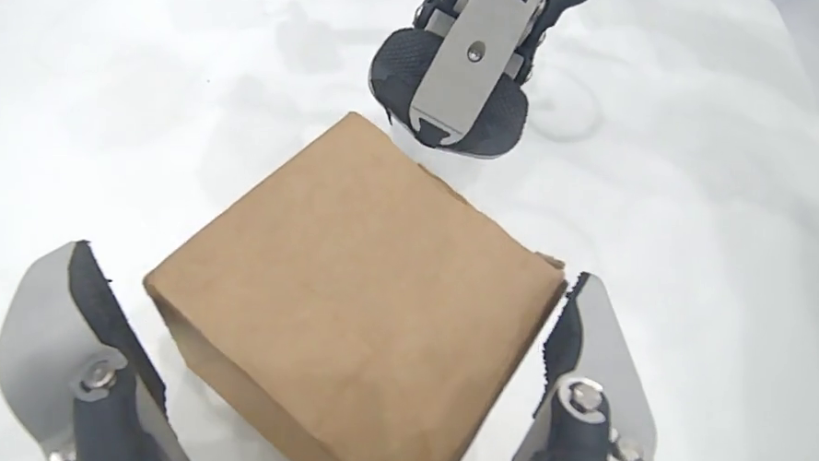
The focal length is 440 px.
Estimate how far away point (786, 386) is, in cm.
21.9
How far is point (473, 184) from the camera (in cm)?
24.0
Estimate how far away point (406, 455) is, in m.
0.09
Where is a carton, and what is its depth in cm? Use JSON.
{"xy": [349, 304], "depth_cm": 10.4}
